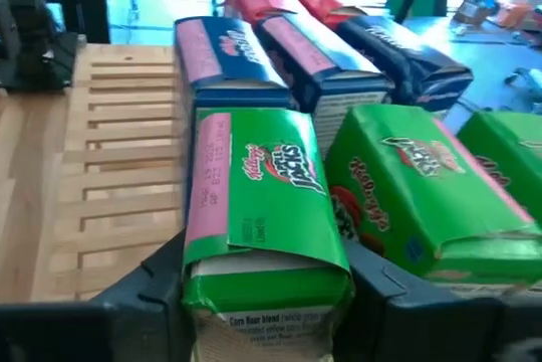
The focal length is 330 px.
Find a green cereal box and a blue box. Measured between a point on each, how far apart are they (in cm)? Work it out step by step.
Green cereal box: pixel (268, 292), depth ≈ 6.8 cm
Blue box: pixel (432, 78), depth ≈ 16.4 cm
Gap in the image plane ≈ 12.1 cm
Depth gap = 16.4 − 6.8 = 9.6 cm
Distance = √(gap in the image plane² + depth gap²) = √(12.1² + 9.6²) = 15.4 cm
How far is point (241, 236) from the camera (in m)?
0.071
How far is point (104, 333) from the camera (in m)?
0.040
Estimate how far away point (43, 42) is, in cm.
55.3
